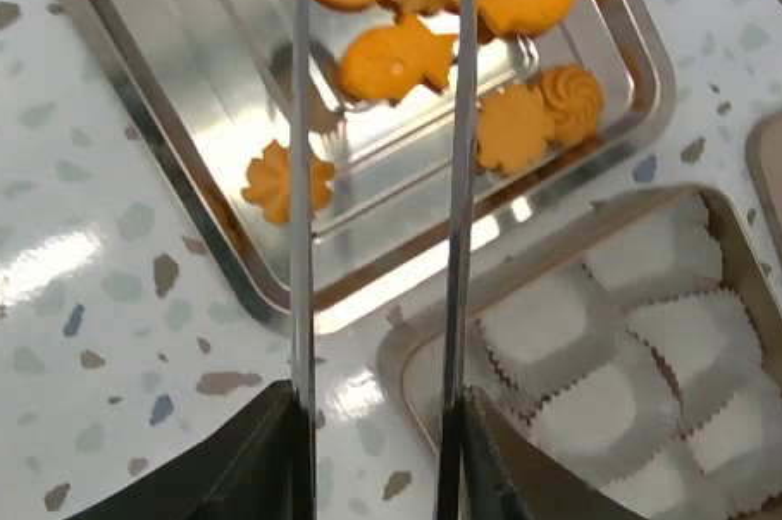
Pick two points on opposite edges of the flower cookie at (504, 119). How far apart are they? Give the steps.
Actual size ≈ 3.9 cm
Edges: (493, 95), (527, 165)
Size in pixels = √((527 - 493)² + (165 - 95)²) = 78 px
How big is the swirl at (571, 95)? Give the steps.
Actual size ≈ 3.9 cm
Edges: (562, 66), (586, 138)
Size in pixels = √((586 - 562)² + (138 - 66)²) = 76 px
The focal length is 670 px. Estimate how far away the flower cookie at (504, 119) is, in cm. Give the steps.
Depth = focal length × actual size / size in pixels = 670 × 3.9 / 78 = 33.5 cm
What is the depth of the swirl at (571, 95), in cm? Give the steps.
Depth = focal length × actual size / size in pixels = 670 × 3.9 / 76 = 34.4 cm
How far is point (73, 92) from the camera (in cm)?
30.5
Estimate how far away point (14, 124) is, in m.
0.301
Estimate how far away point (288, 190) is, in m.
0.316
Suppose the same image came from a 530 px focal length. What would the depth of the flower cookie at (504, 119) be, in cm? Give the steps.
Depth = focal length × actual size / size in pixels = 530 × 3.9 / 78 = 26.5 cm
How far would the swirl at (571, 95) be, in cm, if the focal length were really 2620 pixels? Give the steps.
Depth = focal length × actual size / size in pixels = 2620 × 3.9 / 76 = 134.4 cm
